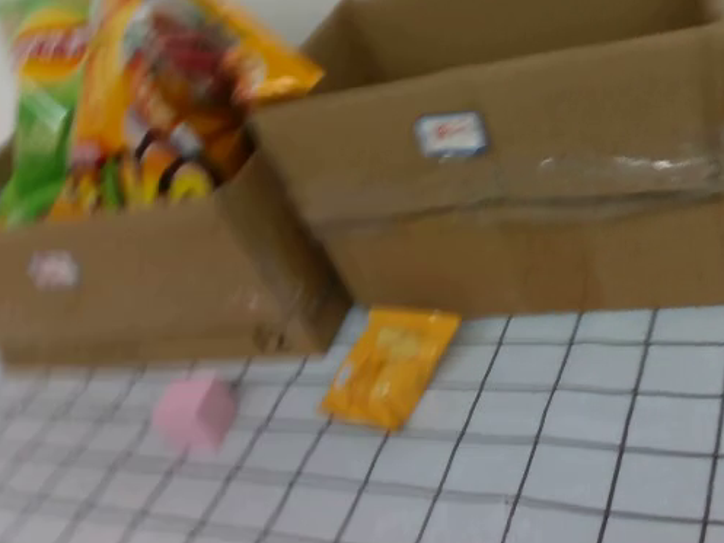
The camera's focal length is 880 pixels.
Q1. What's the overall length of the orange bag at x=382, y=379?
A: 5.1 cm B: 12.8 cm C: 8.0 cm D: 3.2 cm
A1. C

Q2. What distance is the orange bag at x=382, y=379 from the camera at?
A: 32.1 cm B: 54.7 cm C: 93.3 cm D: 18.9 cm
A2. B

